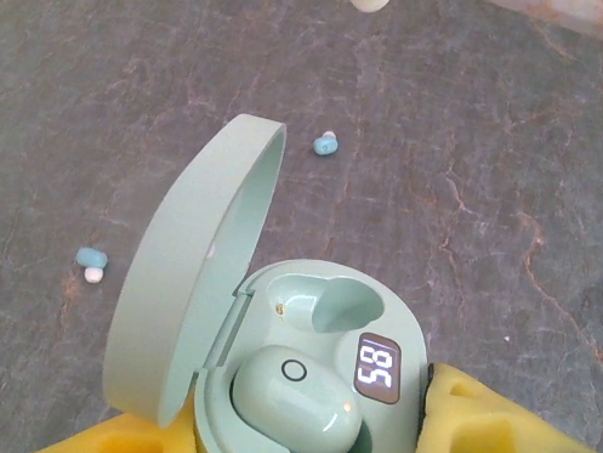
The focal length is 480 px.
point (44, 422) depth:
11.1 in.
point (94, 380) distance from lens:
11.7 in.
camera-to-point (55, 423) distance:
11.1 in.
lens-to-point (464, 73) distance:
19.9 in.
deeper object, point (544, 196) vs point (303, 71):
Point (303, 71).
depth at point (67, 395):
11.5 in.
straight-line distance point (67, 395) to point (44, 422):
0.7 in.
